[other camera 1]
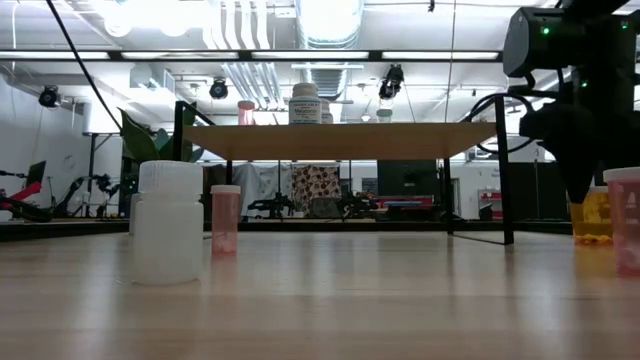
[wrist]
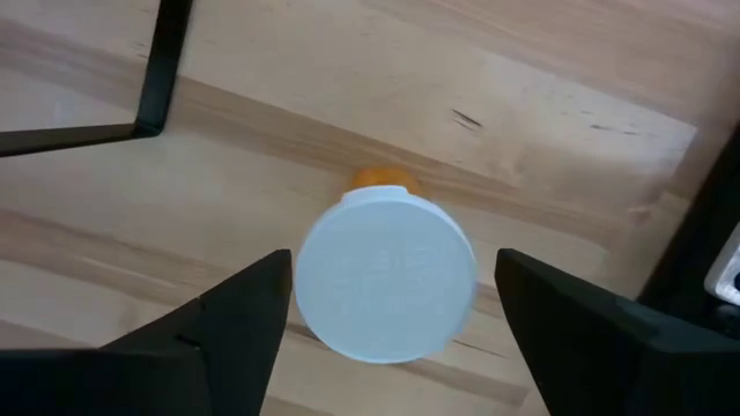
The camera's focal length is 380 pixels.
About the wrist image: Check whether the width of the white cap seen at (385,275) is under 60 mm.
Yes.
